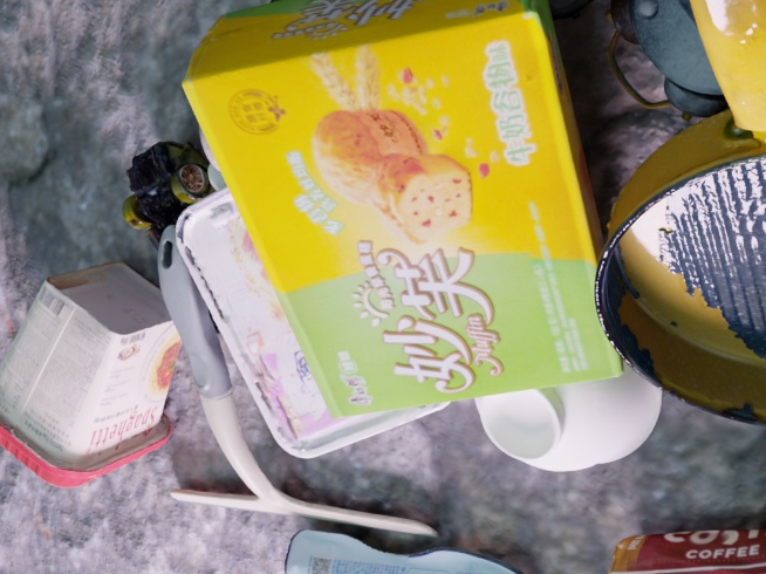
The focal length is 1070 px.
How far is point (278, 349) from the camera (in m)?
0.630
